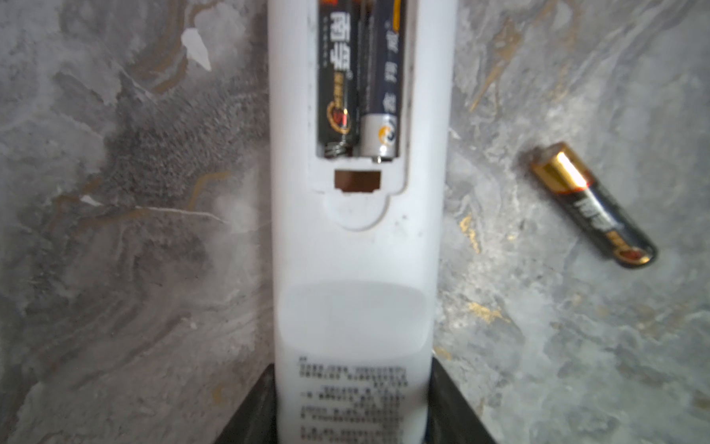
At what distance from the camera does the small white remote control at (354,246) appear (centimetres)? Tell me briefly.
Estimated at 7.0 cm.

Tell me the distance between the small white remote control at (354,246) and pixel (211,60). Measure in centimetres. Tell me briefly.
Roughly 7.3 cm in a straight line.

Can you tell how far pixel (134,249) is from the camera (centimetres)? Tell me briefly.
Estimated at 9.4 cm.

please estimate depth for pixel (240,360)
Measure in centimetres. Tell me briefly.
The depth is 9.9 cm.

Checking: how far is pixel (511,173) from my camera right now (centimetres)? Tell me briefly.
It's 8.7 cm away.

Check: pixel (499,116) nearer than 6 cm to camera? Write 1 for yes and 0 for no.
0

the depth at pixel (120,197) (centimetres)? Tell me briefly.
That's 9.2 cm.

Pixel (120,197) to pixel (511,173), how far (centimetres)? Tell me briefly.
13.3 cm

